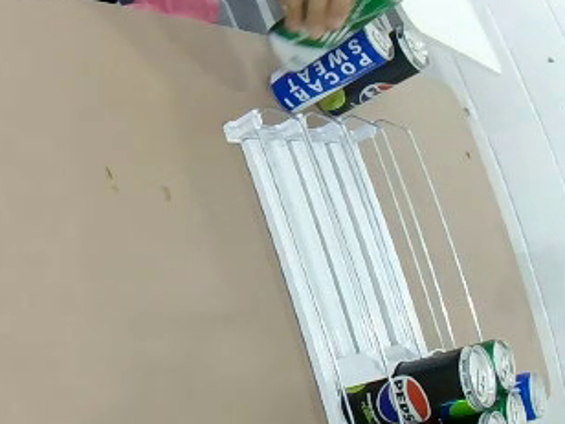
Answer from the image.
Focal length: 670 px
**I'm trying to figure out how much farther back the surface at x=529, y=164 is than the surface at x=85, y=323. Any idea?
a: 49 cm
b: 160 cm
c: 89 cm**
b

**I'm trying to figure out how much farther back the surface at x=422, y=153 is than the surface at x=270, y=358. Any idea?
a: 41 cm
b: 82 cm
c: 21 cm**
a

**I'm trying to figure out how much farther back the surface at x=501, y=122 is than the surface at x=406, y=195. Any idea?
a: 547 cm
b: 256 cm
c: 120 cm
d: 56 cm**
c

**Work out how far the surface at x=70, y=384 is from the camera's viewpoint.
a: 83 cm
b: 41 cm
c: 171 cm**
b

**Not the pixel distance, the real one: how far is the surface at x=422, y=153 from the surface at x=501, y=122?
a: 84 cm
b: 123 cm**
b

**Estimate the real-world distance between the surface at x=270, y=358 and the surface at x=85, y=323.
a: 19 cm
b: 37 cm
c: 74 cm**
a

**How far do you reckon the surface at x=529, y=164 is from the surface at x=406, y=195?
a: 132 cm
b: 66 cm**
a

